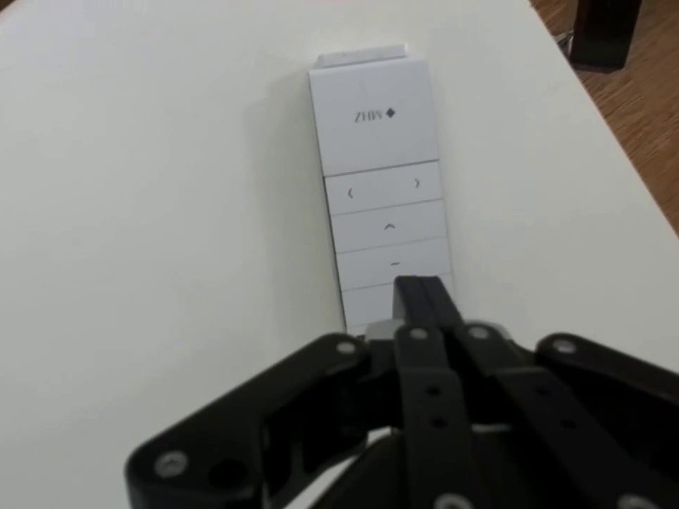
### What distance is there between pixel (654, 213) and the white remote control seen at (382, 213), in cm? Reply in plain English.
Around 11.6 cm, point to point.

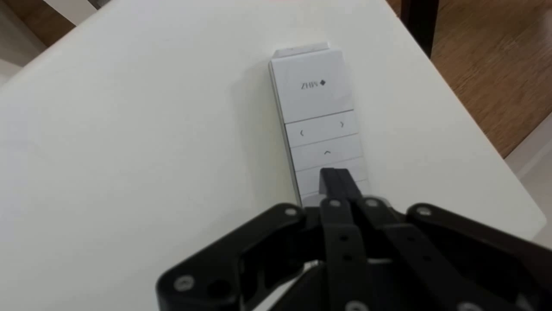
### What distance is there between pixel (258, 71) and the remote seen at (314, 93), in cm? Reply in plain English.
Around 3.7 cm, point to point.

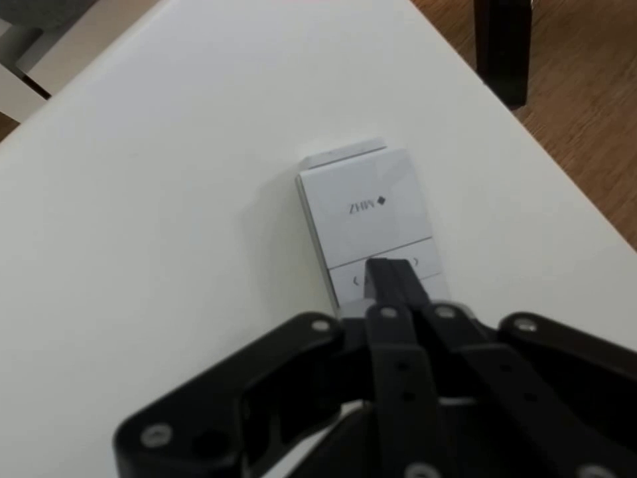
### What distance is there between the remote seen at (368, 212) and pixel (541, 401), in cm? Reply in plain English.
Around 10.0 cm, point to point.

